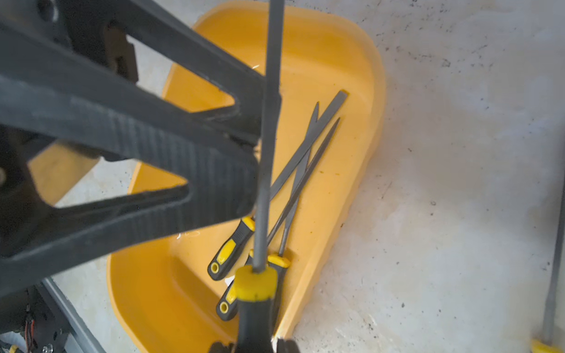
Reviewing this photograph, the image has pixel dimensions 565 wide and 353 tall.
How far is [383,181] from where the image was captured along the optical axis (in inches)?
8.60

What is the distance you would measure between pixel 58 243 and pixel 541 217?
0.223 m

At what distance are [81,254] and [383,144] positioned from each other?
0.632 feet

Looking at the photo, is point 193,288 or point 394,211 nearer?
point 394,211

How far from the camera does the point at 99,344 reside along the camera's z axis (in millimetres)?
350

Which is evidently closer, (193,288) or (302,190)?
(302,190)

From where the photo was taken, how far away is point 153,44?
9.3 cm

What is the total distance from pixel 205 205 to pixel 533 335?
7.85 inches

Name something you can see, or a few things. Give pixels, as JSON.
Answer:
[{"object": "yellow storage box", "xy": [343, 40]}]

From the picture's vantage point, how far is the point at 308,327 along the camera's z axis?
0.234 metres

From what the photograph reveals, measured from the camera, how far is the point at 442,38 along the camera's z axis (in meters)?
0.211

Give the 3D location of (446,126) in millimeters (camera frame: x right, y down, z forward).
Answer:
(102, -30, 205)

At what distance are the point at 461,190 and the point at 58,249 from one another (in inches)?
8.13

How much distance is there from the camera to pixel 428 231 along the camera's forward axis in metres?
0.205

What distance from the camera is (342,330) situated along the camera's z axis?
22.4 cm

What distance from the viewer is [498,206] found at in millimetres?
191

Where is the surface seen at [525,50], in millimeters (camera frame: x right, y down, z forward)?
(140, -69, 192)

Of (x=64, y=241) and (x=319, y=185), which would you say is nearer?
(x=64, y=241)
